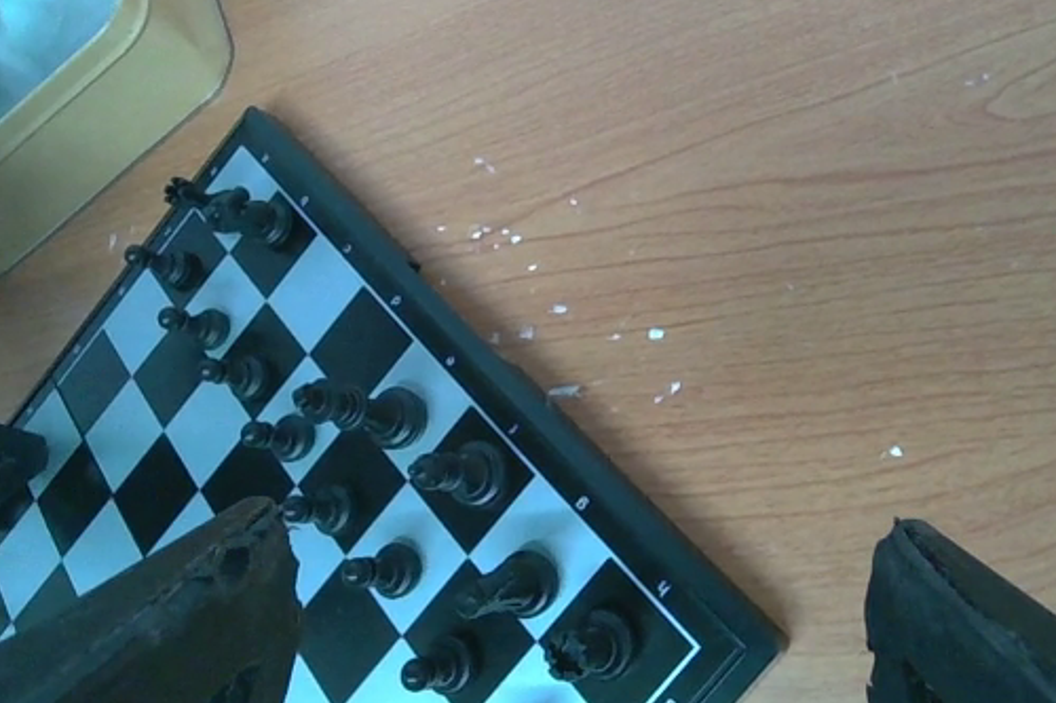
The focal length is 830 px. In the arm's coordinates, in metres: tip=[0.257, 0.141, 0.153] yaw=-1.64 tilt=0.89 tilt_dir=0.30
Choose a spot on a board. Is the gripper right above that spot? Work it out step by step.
Board: at (148, 457)
Spot straight below the gripper: (817, 544)
Error right in the image ≈ -0.237 m
Error up in the image ≈ 0.032 m
Image right, in the arm's axes = (cos(yaw), sin(yaw)) = (cos(-1.64), sin(-1.64)) = (-0.069, -0.998)
Image up, in the arm's axes = (-sin(yaw), cos(yaw)) = (0.998, -0.069)
Move = error right * image right + error up * image up = -0.237 * (-0.069, -0.998) + 0.032 * (0.998, -0.069) = (0.048, 0.234) m
Target = tip + move = (0.257, 0.141) + (0.048, 0.234) = (0.305, 0.375) m
Length of the move = sqrt(0.048^2 + 0.234^2) = 0.239 m
Lined up (within 0.02 m)? 0.239 >= 0.02, so no
